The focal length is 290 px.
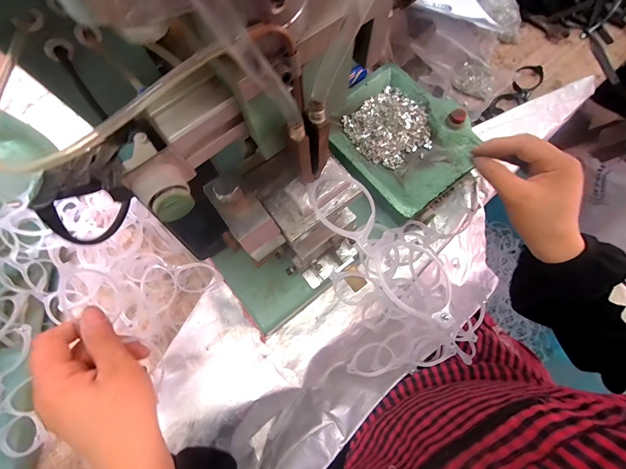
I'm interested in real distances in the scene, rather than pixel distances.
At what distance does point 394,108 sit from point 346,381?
39.7 cm

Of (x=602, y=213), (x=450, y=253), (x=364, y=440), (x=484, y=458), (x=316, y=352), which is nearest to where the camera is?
(x=484, y=458)

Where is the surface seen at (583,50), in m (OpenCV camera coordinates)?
(0.683, -0.465, 0.723)

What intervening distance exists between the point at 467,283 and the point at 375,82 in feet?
1.702

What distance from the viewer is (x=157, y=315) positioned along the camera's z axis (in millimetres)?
406

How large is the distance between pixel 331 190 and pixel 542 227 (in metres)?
0.221

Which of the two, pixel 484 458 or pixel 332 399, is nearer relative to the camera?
pixel 484 458

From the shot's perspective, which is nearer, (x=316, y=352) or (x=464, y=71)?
(x=316, y=352)

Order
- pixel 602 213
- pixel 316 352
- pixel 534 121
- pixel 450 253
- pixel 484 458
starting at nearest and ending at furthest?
pixel 484 458
pixel 316 352
pixel 534 121
pixel 450 253
pixel 602 213

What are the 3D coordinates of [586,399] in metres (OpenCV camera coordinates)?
(0.213, 0.129, 0.224)

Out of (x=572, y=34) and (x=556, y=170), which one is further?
(x=572, y=34)

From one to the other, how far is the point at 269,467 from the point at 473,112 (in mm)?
621

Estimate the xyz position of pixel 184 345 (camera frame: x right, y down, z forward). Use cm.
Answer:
(-16.5, 14.4, 37.0)

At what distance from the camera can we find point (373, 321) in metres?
0.384

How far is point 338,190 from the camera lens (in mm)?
228

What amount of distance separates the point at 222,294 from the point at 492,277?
2.275 ft

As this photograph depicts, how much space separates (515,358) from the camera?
16.70 inches

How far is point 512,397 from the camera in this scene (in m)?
0.248

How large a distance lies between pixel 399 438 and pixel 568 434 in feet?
0.458

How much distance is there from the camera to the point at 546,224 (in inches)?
11.02

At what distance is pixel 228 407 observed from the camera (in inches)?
13.67

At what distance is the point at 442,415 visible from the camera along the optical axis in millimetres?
264

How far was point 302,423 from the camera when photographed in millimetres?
396
